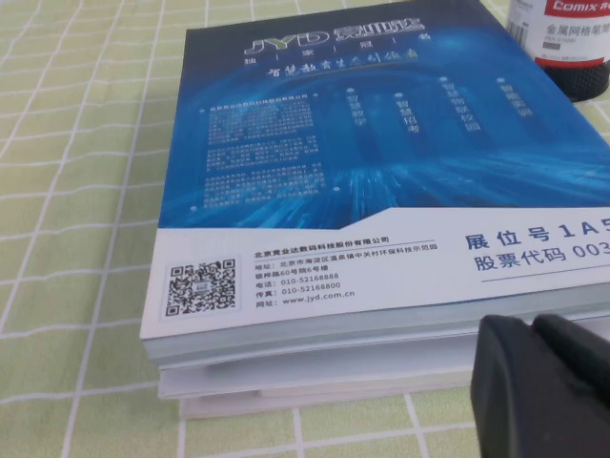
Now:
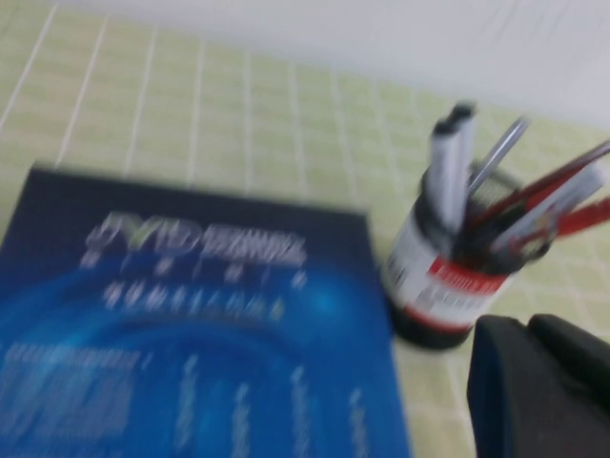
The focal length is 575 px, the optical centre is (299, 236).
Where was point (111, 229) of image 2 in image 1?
[259, 45]
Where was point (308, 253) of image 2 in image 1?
[425, 24]
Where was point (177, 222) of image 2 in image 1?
[307, 34]
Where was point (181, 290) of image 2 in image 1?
[326, 61]
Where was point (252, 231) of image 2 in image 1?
[371, 24]
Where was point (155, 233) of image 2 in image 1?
[295, 39]
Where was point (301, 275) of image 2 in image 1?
[424, 35]
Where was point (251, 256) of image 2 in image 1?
[377, 34]
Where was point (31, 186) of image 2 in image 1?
[192, 39]
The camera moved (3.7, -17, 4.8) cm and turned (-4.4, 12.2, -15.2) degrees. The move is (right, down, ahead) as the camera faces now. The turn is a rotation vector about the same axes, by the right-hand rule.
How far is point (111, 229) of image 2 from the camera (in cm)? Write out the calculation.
Match in image 1: (259, 45)
Lens distortion: small
Corrected for the turn = (259, 45) rotated by (4.4, -12.2, 15.2) degrees = (192, -32)
Disparity in y = -32 − 229 = -261 px
Pixels from centre = -32 − 236 = -268 px
Depth = (focal length × move down − pixels from centre × move ahead) ÷ disparity = (575 × (-17) − (-268) × 4.8) ÷ (-261) = (-9775 − (-1286.4)) ÷ (-261) = -8488.6 ÷ (-261) = 32.5 cm
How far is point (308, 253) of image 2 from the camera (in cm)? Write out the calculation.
Match in image 1: (425, 24)
Lens distortion: small
Corrected for the turn = (425, 24) rotated by (4.4, -12.2, 15.2) degrees = (360, 6)
Disparity in y = 6 − 253 = -247 px
Pixels from centre = 6 − 236 = -230 px
Depth = (focal length × move down − pixels from centre × move ahead) ÷ disparity = (575 × (-17) − (-230) × 4.8) ÷ (-247) = (-9775 − (-1104)) ÷ (-247) = -8671 ÷ (-247) = 35.1 cm
